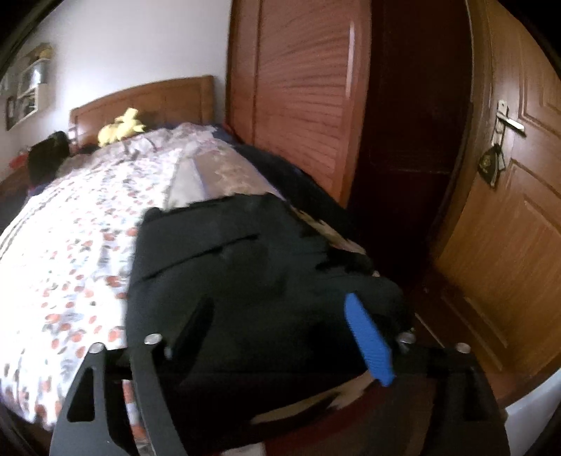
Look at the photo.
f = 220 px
[request] Tell me by how much the point at [183, 205] is farther from the camera than the black garment at [228, 281].
[reply] about 294 mm
[request] Range to the point at [158, 316]?
[reply] about 139 mm
[request] From the camera, how far is the point at [142, 370]?
[reply] about 50 mm
[request] How far back from the point at [308, 58] is the point at [233, 143] along the optical axis?
[reply] about 676 mm
[request] Depth-wise, the point at [374, 292] or the point at [292, 175]: which comes first?
[reply] the point at [374, 292]
